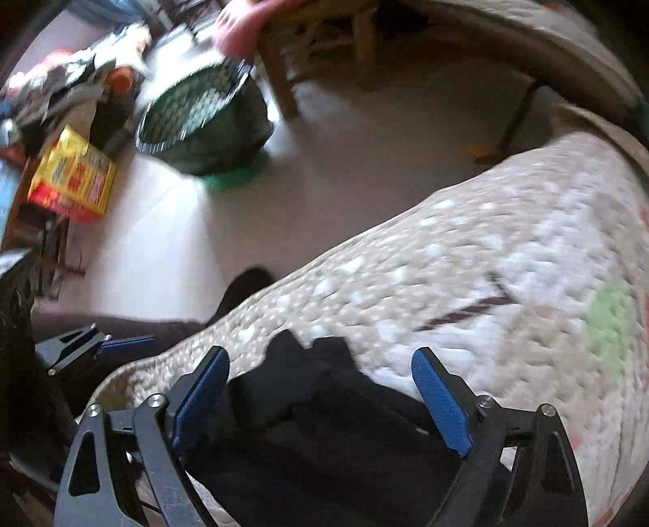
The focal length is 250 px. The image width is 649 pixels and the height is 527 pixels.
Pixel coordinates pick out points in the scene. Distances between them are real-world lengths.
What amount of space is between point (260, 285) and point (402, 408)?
40.1cm

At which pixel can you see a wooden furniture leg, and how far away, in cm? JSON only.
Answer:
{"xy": [280, 81], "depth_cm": 45.2}

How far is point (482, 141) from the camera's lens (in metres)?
0.445

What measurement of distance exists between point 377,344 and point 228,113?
0.414m

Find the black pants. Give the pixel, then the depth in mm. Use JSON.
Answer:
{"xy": [325, 418], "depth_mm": 107}

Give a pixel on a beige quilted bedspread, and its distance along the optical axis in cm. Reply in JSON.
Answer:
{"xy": [487, 251], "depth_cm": 12.4}

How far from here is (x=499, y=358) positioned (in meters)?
0.102

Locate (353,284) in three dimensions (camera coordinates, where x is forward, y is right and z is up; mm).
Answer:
(155, 20, -3)

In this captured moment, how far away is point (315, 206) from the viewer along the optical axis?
0.499 m

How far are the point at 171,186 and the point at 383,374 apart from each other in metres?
0.743

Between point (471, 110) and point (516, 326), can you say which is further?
point (471, 110)

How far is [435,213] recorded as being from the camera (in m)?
0.161

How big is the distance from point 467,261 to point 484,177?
9.6 cm

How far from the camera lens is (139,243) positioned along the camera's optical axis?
0.585 meters

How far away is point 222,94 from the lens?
445mm

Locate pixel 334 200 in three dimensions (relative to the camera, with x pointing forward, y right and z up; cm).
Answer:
(49.4, 2.6, 16.3)

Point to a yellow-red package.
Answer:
[73, 178]

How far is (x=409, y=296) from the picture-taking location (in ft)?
0.436

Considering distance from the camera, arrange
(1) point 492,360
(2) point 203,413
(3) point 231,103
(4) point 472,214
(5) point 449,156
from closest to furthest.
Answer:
1. (2) point 203,413
2. (1) point 492,360
3. (4) point 472,214
4. (3) point 231,103
5. (5) point 449,156

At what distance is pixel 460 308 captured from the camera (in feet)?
0.388

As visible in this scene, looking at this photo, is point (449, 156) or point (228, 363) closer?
point (228, 363)

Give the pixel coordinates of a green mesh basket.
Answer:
[203,118]
